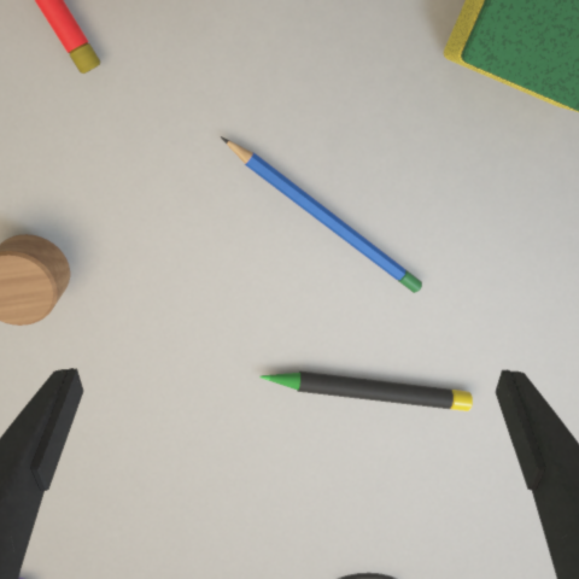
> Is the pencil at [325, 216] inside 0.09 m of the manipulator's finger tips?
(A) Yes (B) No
(B) No
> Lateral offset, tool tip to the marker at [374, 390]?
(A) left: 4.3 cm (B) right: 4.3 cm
(B) right: 4.3 cm
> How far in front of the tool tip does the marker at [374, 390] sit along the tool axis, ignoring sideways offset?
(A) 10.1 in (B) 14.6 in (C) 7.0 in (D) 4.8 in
(D) 4.8 in
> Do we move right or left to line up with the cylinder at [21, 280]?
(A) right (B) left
(B) left
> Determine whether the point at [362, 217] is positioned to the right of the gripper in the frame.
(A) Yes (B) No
(A) Yes
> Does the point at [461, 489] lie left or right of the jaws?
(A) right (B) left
(A) right
